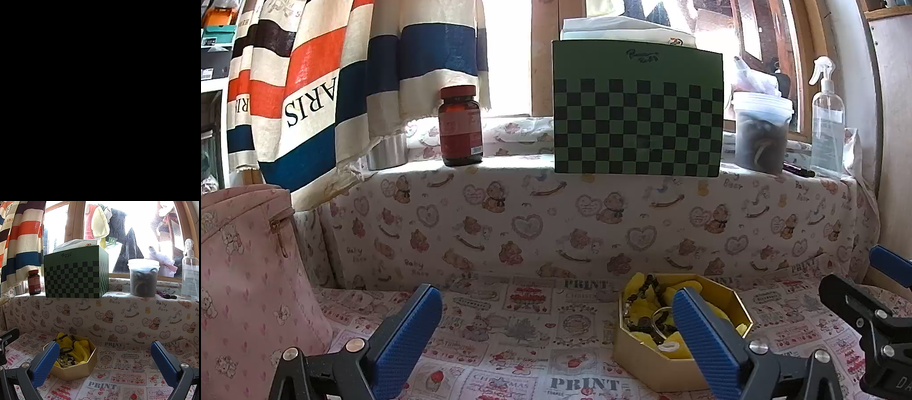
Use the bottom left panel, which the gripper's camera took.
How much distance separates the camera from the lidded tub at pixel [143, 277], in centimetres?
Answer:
Roughly 27.2 centimetres
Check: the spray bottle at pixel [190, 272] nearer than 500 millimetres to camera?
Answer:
Yes
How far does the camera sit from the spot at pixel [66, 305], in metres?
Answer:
Roughly 0.324 metres
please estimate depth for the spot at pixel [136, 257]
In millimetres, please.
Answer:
Roughly 619 millimetres
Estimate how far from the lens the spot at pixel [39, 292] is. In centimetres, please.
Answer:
Roughly 41.1 centimetres
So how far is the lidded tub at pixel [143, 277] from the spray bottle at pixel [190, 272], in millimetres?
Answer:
Roughly 180 millimetres
